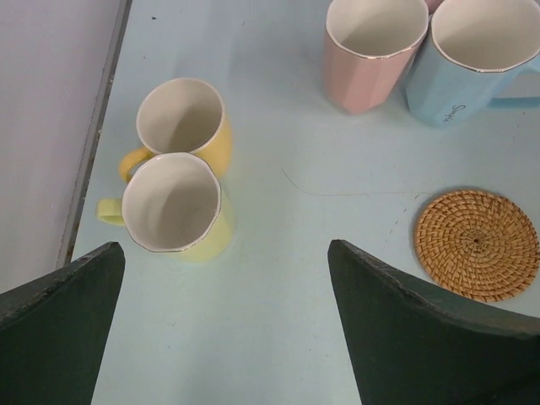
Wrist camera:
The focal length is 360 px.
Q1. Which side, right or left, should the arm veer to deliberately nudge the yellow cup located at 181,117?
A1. Left.

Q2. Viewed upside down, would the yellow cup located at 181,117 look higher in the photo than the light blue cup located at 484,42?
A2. Yes.

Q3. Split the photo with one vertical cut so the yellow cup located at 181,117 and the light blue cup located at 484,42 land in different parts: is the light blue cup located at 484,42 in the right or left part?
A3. Right.

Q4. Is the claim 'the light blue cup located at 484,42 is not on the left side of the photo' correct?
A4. Yes.

